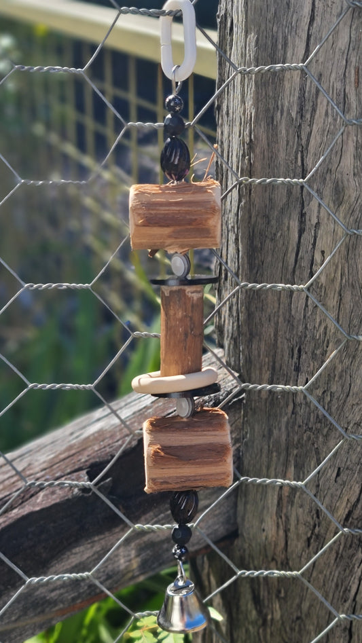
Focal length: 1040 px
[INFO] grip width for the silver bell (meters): 0.02
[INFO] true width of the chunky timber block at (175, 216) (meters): 0.04
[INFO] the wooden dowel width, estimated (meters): 0.02
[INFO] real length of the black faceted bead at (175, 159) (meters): 0.02
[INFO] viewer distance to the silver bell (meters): 0.48
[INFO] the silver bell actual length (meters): 0.03
